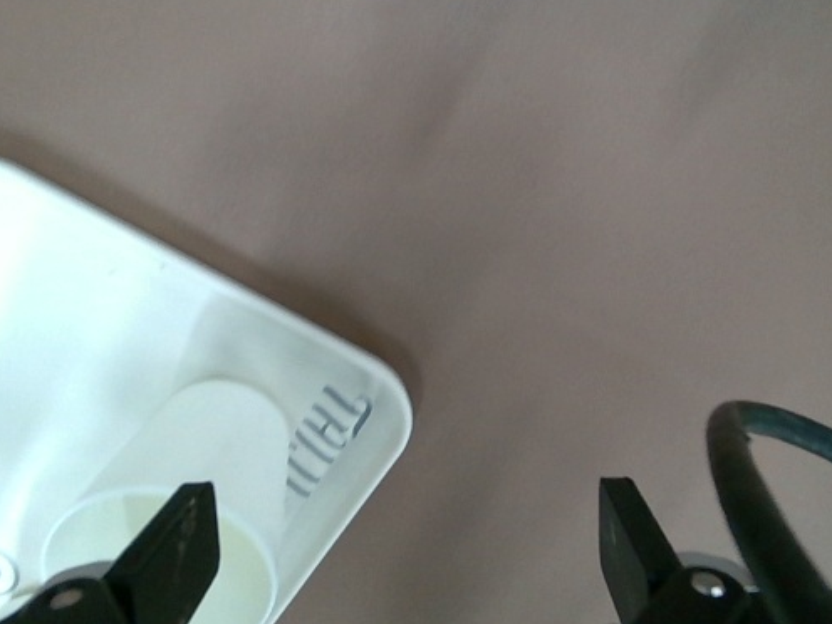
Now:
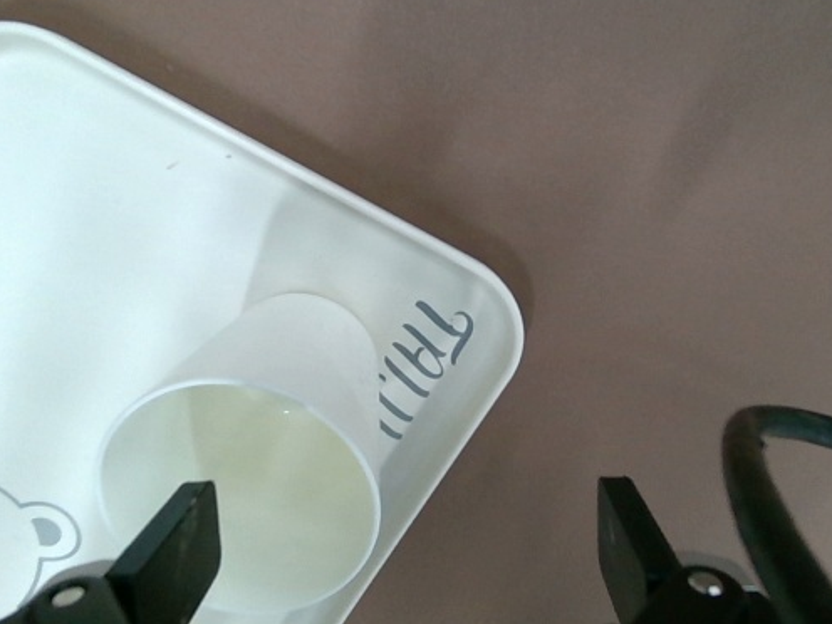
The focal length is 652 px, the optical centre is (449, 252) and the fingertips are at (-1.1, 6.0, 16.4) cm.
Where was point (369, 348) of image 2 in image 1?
[281, 427]
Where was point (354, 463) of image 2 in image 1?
[251, 543]
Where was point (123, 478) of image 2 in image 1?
[63, 558]
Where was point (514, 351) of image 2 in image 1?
[404, 429]
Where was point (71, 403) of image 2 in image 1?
[13, 463]
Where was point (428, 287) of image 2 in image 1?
[334, 376]
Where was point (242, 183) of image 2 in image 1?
[172, 290]
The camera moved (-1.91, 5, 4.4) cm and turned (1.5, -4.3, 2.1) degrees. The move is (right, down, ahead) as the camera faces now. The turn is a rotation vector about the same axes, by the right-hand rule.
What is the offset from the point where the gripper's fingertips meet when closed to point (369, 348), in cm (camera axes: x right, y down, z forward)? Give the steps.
Match in image 1: (281, 427)
Lens distortion: small
With the camera's turn undone = (281, 427) rotated by (-1.5, 4.3, -2.1) degrees = (338, 448)
Shift in y = 448 - 348 = 100 px
Pixels from centre = 448 - 252 = 196 px
Depth = (focal length * move down - pixels from centre * move ahead) / shift = (652 * 5 - 196 * 4.4) / 100 = (3260 - 862.4) / 100 = 2397.6 / 100 = 24.0 cm
Right of the camera = (x - centre x) * depth / focal length = (369 - 449) * 24.0 / 652 = -2.9 cm
Down from the camera = (y - centre y) * depth / focal length = (348 - 252) * 24.0 / 652 = 3.5 cm
From the fingertips = (right, down, depth) - fingertips = (-2.9, 3.5, 24.0) - (-1.1, 6.0, 16.4) = (-1.8, -2.5, 7.6) cm
Would the fingertips close on that exact spot? no
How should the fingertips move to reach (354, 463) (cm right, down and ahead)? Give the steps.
Match in image 1: (251, 543)
Lens distortion: small
With the camera's turn undone = (251, 543) rotated by (-1.5, 4.3, -2.1) degrees = (312, 564)
Shift in y = 564 - 463 = 101 px
Pixels from centre = 564 - 252 = 312 px
Depth = (focal length * move down - pixels from centre * move ahead) / shift = (652 * 5 - 312 * 4.4) / 101 = (3260 - 1372.8) / 101 = 1887.2 / 101 = 18.7 cm
Right of the camera = (x - centre x) * depth / focal length = (354 - 449) * 18.7 / 652 = -2.7 cm
Down from the camera = (y - centre y) * depth / focal length = (463 - 252) * 18.7 / 652 = 6.1 cm
From the fingertips = (right, down, depth) - fingertips = (-2.7, 6.1, 18.7) - (-1.1, 6.0, 16.4) = (-1.6, 0.1, 2.3) cm
Would the fingertips close on that exact spot? no
